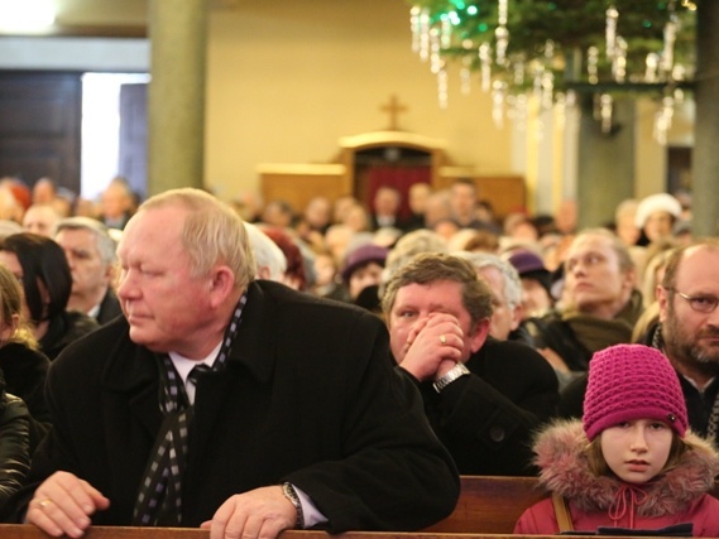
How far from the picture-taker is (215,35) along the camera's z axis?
32.6 metres

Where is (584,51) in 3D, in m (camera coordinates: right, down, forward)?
(1.76, -1.71, 18.25)

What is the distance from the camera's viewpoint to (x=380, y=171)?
31.9 meters

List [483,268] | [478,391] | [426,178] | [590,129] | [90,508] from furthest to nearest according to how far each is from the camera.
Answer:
[426,178], [590,129], [483,268], [478,391], [90,508]

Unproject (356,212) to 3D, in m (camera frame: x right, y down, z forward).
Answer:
(-0.02, -0.55, 22.44)

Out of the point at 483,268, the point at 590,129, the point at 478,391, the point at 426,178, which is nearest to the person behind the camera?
the point at 478,391

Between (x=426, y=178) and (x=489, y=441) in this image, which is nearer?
(x=489, y=441)

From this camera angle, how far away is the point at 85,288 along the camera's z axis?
11.3m

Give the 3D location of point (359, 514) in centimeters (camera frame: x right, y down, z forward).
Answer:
(0, 58, 550)

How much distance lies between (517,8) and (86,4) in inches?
591

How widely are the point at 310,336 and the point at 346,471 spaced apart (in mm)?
403

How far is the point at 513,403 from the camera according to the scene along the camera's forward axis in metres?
7.79

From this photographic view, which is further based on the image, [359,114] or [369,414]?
[359,114]

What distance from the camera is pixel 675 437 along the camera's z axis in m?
6.39

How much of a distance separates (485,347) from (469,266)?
36cm

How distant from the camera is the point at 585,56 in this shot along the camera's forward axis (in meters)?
19.8

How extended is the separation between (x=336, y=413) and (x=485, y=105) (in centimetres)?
2737

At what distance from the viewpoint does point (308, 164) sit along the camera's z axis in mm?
32392

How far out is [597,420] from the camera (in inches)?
251

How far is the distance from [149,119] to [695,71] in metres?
4.83

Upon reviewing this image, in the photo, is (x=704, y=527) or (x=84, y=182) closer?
(x=704, y=527)

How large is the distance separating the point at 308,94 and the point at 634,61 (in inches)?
487

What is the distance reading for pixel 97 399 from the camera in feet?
19.0
